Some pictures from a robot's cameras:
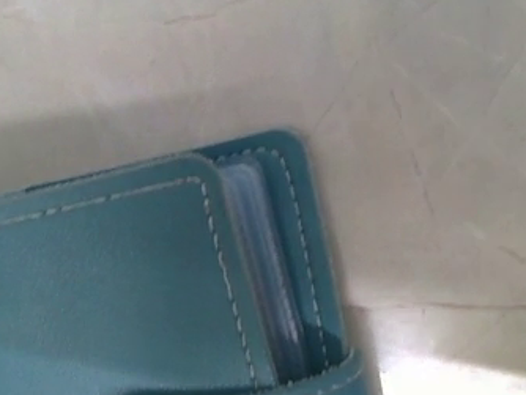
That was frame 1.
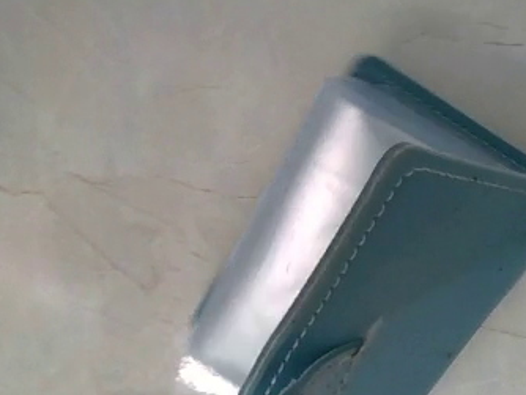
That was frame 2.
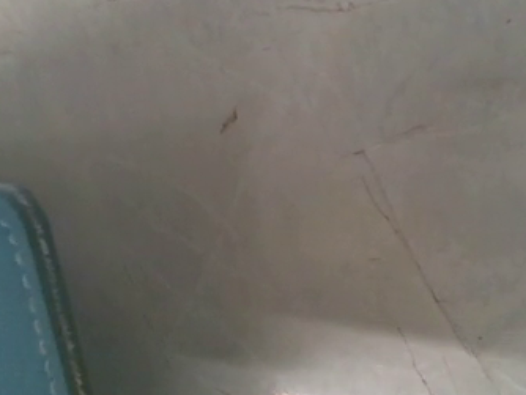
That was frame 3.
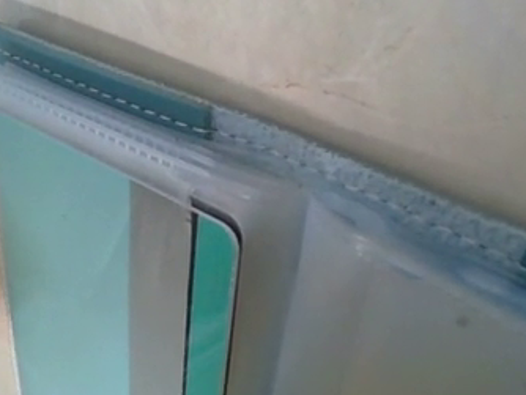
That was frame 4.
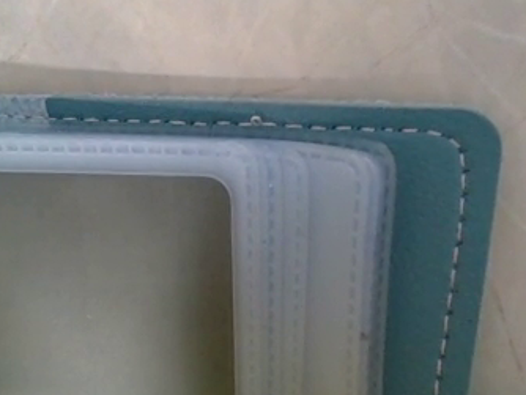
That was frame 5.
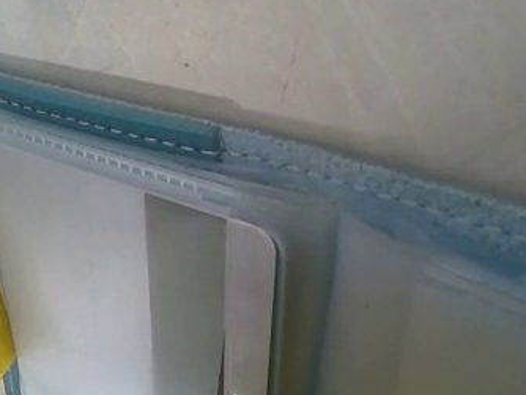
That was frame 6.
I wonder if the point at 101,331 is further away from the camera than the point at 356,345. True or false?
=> true
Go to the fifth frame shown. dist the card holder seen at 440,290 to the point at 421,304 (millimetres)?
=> Just about 3 mm.
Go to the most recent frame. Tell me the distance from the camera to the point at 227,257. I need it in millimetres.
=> Approximately 79 mm.
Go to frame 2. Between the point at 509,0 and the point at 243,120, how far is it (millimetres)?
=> Close to 85 mm.
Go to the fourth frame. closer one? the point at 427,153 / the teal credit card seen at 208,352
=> The closer one is the point at 427,153.
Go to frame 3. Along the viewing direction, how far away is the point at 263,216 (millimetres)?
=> Close to 115 mm.
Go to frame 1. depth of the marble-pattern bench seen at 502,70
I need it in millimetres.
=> Somewhere near 98 mm.
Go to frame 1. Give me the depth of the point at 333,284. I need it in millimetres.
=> Maybe 108 mm.
